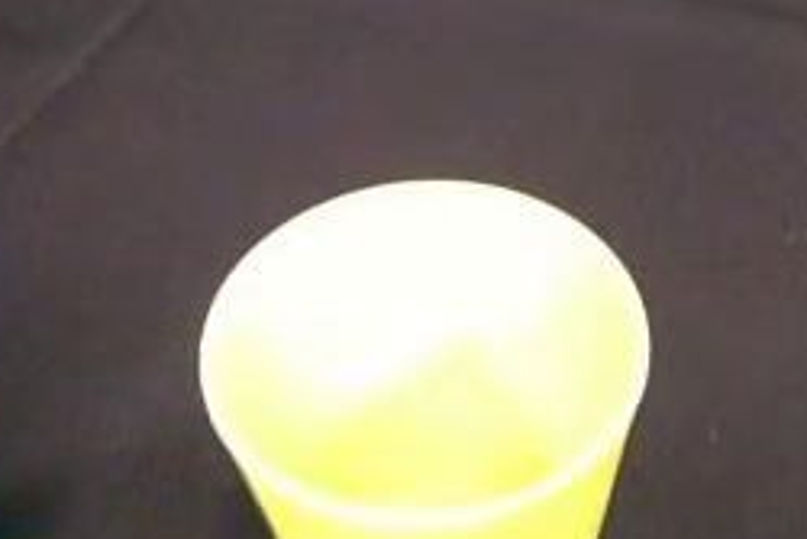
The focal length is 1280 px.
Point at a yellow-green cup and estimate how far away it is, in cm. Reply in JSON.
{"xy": [427, 346], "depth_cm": 21.7}
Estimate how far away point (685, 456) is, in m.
0.264
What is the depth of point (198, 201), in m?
0.326
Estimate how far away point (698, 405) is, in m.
0.272
